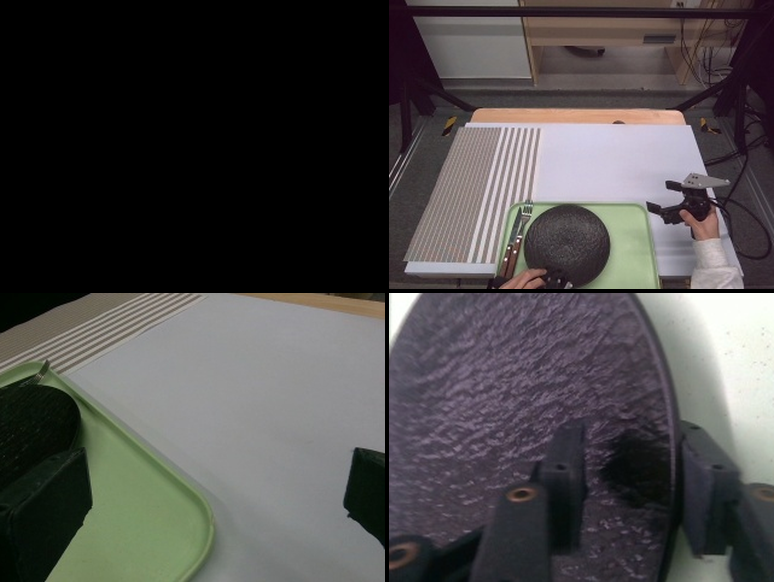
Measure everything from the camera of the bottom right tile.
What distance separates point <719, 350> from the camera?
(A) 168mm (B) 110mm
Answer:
(B) 110mm
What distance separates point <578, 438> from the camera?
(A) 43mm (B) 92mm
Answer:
(B) 92mm
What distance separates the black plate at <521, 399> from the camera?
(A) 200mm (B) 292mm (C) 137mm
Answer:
(C) 137mm
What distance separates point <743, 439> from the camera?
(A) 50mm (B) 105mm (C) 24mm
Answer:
(B) 105mm
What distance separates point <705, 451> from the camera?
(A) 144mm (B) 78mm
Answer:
(B) 78mm
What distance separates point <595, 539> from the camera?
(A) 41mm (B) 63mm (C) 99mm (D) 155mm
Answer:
(C) 99mm
